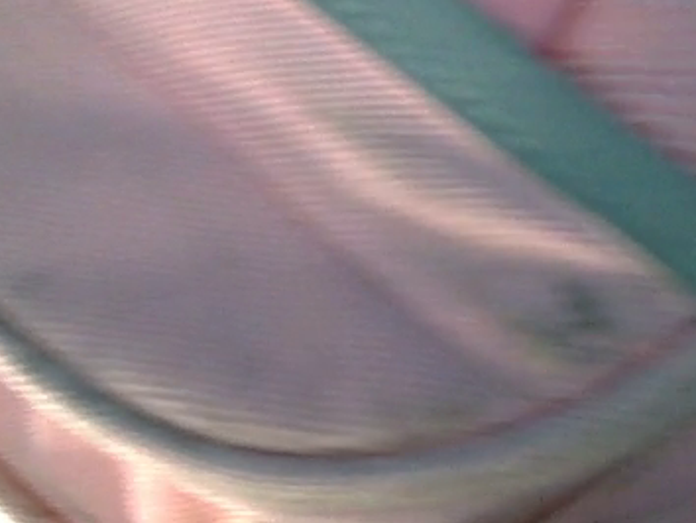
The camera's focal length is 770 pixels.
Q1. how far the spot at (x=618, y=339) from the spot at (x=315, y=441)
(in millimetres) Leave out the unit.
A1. 36

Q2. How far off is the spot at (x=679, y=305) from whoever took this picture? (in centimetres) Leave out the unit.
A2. 8.3

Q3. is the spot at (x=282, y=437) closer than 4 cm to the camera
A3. no

